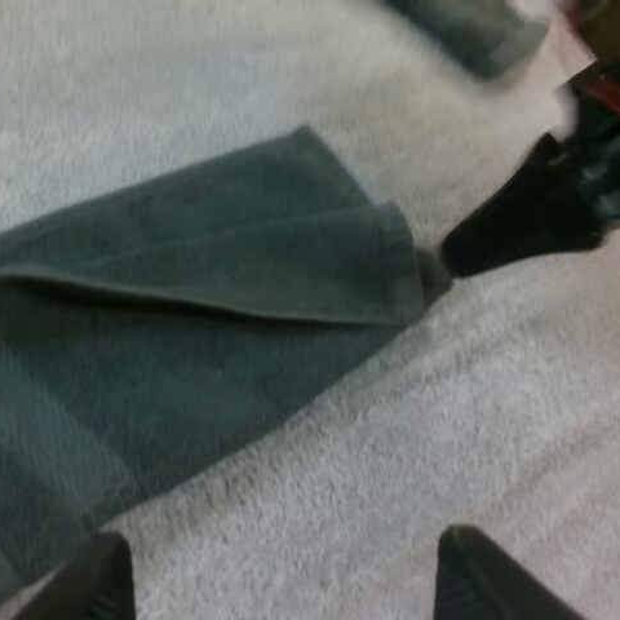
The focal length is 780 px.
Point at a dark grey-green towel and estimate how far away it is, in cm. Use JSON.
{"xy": [32, 380], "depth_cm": 29.2}
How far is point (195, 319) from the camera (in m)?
0.369
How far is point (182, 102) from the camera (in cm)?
43.2
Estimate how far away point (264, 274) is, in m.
0.398
